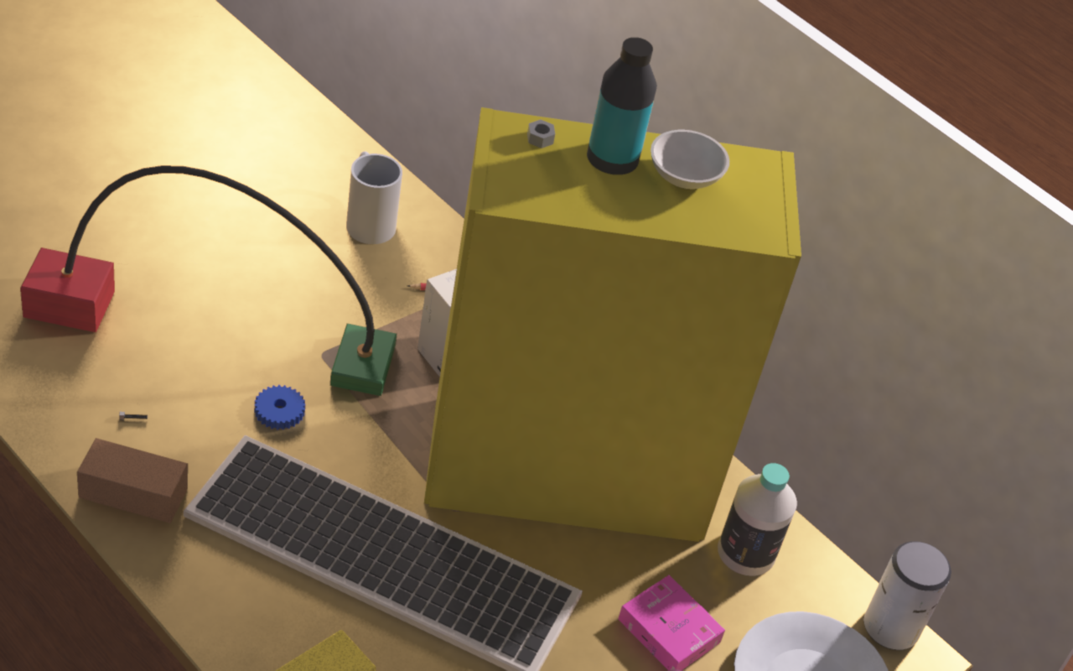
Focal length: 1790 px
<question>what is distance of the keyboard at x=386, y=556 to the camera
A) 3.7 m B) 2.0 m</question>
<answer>B</answer>
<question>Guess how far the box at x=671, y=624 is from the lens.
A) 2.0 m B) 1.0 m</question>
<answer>A</answer>
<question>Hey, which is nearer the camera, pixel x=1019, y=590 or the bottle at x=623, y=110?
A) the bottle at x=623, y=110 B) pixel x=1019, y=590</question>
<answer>A</answer>
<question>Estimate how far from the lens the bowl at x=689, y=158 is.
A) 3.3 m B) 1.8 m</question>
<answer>B</answer>
